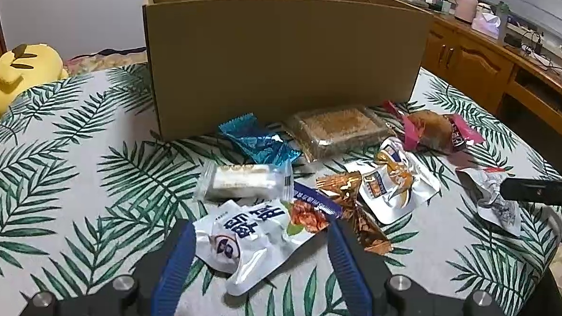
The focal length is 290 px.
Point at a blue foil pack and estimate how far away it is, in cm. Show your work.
Position in the image: (258, 141)
Opposite edges: (247, 156), (269, 130)
Apparent size = sqrt((269 - 247)^2 + (156 - 130)^2) = 34 px
True size ≈ 2.9 cm
Distance = focal length * true size / apparent size = 290 * 2.9 / 34 = 24.7 cm
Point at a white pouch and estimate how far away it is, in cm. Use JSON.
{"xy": [254, 241], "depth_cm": 15.9}
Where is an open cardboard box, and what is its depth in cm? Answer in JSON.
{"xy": [285, 63], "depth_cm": 24.6}
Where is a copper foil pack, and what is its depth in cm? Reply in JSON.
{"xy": [354, 205], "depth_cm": 17.8}
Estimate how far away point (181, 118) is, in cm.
24.5
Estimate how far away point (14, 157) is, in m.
0.218
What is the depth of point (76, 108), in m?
0.297
